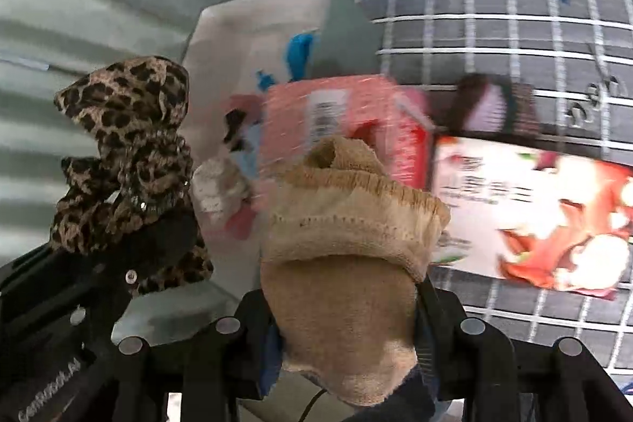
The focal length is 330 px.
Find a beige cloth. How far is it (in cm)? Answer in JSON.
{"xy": [350, 241], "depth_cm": 8.7}
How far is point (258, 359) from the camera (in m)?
0.069
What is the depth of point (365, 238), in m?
0.088
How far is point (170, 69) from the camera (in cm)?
12.0
